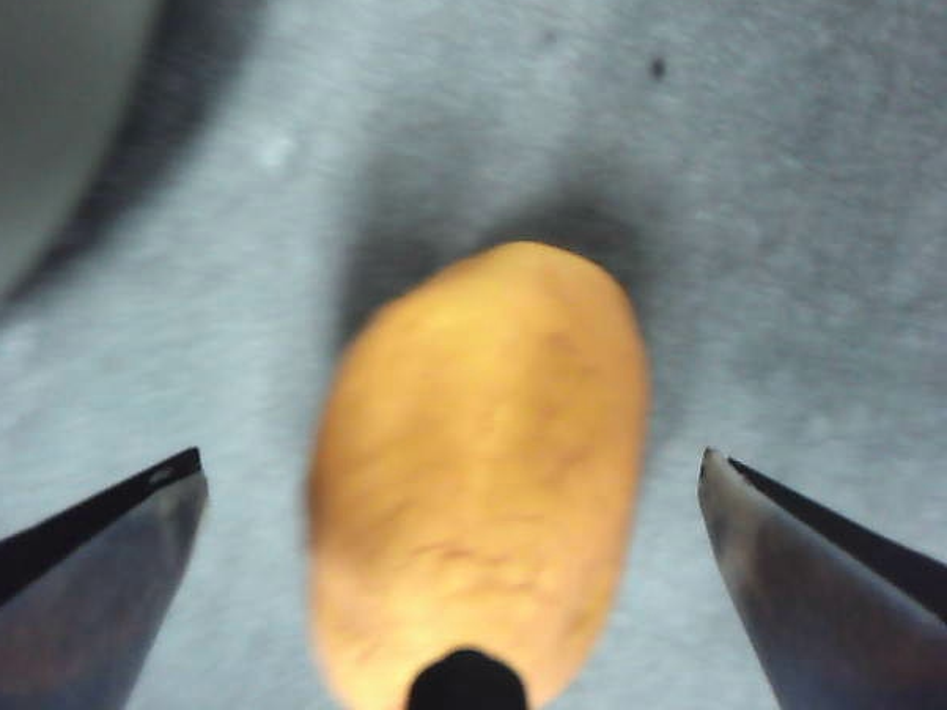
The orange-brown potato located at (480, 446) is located 2.9 centimetres from the end effector's fingertips.
